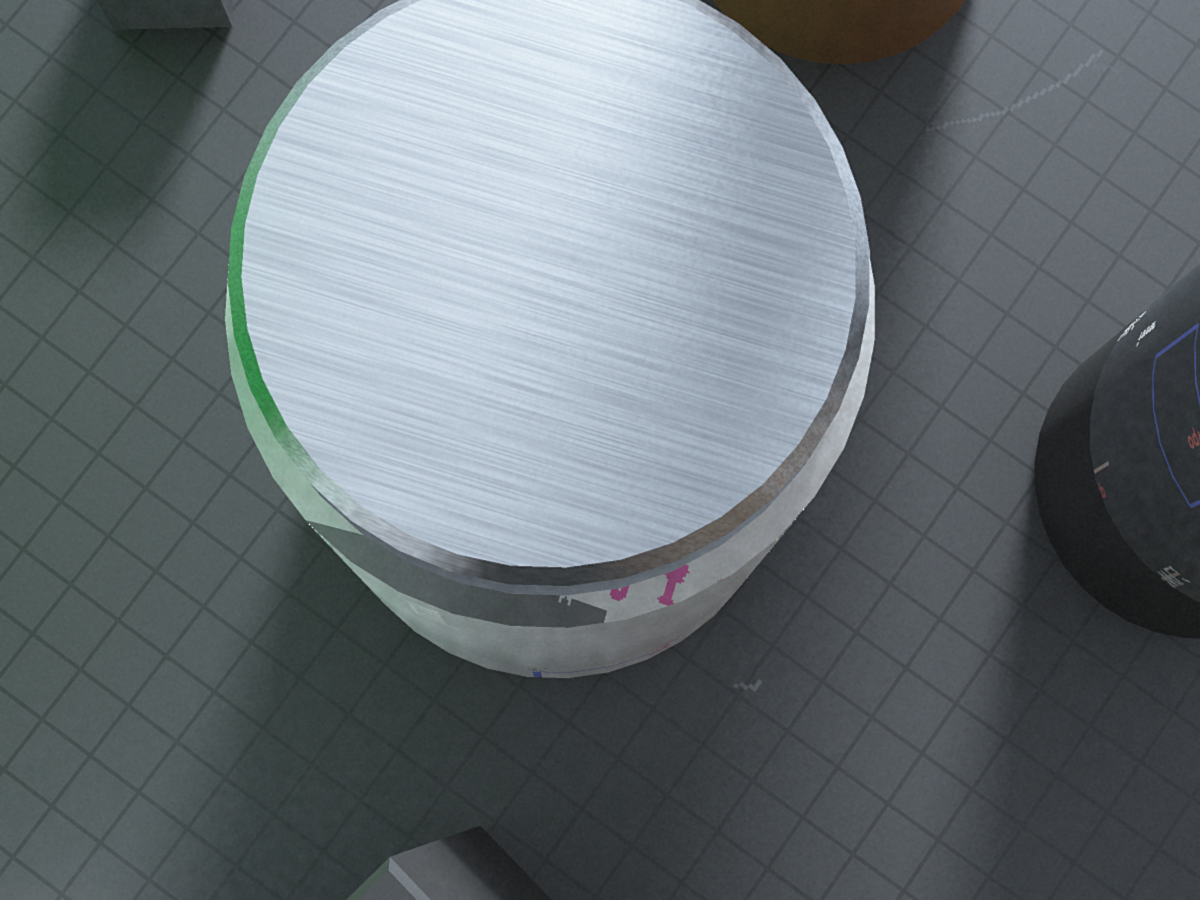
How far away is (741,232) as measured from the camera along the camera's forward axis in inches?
9.34

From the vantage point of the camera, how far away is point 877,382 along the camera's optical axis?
0.371m

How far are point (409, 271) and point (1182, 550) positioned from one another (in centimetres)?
13.9

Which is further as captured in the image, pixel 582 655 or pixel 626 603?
pixel 582 655

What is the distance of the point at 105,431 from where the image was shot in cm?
36.7

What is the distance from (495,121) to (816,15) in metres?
0.139

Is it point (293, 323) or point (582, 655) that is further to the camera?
point (582, 655)

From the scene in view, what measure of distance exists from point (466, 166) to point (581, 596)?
5.5cm

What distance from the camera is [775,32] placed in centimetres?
37.5

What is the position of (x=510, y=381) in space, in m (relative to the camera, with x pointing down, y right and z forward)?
(-0.008, -0.011, 0.233)

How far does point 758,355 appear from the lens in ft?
0.770

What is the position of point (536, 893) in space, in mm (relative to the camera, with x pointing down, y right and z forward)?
(74, -11, 327)

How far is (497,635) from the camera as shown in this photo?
0.269 metres

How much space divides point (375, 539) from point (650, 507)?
3.4 cm

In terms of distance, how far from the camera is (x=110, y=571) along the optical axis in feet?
1.190

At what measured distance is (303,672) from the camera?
36.0 centimetres

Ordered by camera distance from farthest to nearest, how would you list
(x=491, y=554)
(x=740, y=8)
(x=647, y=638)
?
1. (x=740, y=8)
2. (x=647, y=638)
3. (x=491, y=554)
